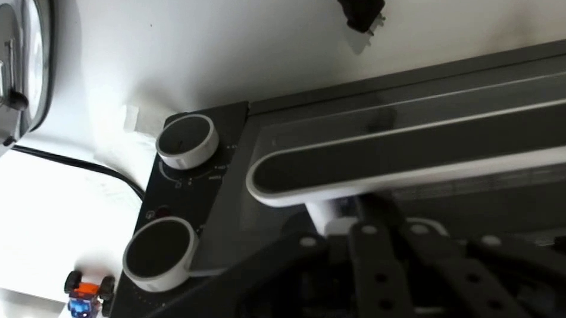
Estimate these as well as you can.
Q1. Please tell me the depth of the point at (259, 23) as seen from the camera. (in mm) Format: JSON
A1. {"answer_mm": 328}

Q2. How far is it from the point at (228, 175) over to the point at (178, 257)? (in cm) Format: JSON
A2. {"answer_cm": 6.9}

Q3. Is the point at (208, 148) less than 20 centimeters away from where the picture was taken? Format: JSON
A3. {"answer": false}

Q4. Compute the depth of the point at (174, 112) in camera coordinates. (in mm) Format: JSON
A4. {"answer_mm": 384}

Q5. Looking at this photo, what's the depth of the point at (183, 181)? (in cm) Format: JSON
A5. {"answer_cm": 30.1}

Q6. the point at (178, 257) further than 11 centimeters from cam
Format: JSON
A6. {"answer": true}

